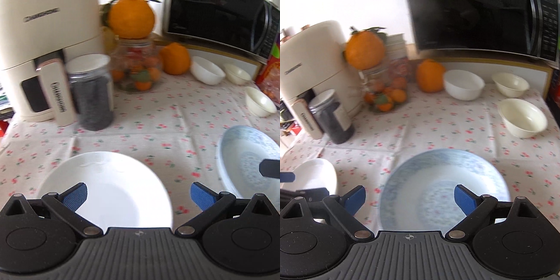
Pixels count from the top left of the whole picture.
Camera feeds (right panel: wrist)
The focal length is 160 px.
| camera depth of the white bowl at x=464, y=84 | 42.7 centimetres |
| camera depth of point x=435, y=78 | 41.3 centimetres |
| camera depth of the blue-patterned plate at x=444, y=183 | 23.8 centimetres |
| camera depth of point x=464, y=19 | 32.5 centimetres |
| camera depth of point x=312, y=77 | 29.9 centimetres |
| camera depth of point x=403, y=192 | 23.9 centimetres |
